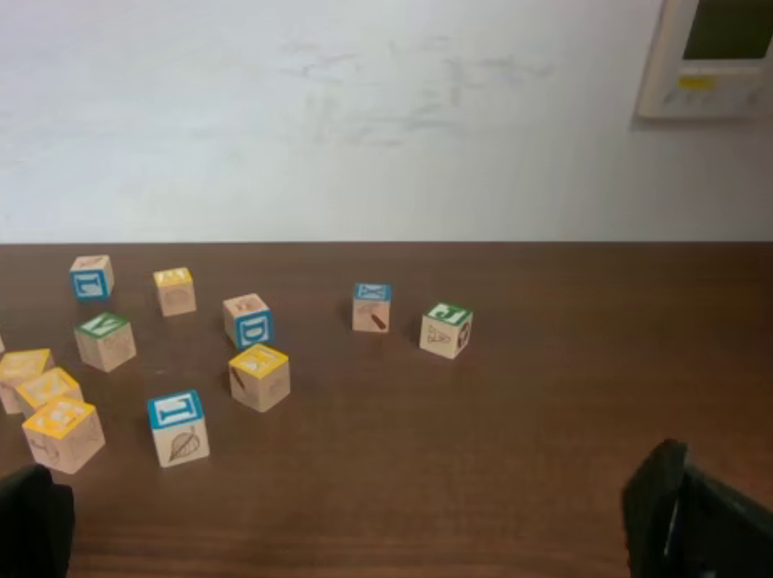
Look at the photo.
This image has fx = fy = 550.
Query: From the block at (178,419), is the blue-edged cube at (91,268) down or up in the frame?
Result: Up.
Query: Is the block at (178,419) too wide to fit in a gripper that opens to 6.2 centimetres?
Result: Nope.
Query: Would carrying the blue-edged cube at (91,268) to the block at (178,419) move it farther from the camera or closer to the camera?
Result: Closer.
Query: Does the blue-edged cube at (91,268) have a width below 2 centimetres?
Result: Nope.
